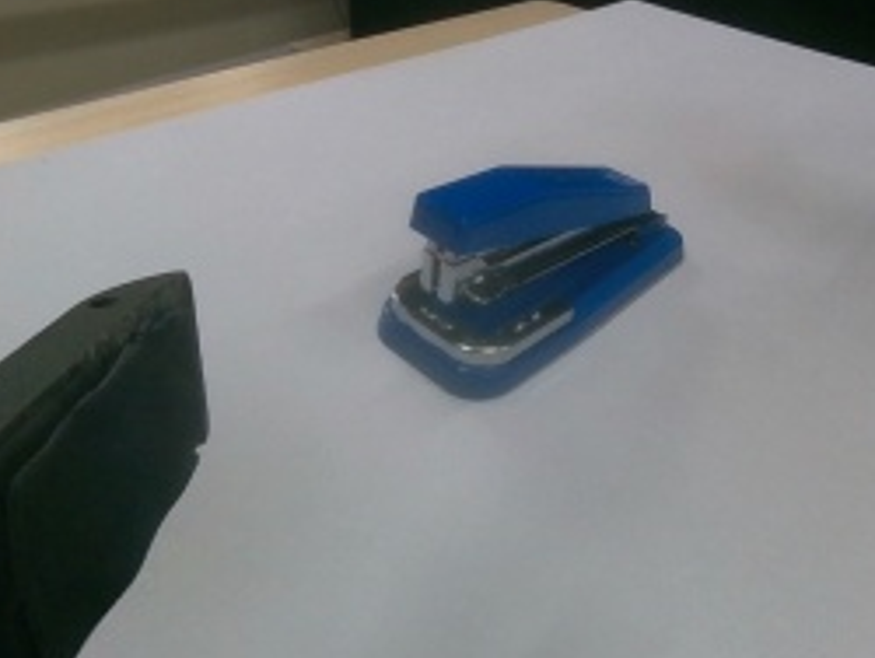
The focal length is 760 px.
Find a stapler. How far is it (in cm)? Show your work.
Position in the image: (551, 243)
Edge pixels: (393, 346), (620, 176)
Size in pixels = √((620 − 393)² + (346 − 176)²) = 284 px
Physical size ≈ 10.9 cm
Depth = focal length × physical size ÷ size in pixels = 760 × 10.9 ÷ 284 = 29.2 cm
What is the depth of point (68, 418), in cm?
6.5
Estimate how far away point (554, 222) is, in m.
0.27
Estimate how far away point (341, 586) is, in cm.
19.2
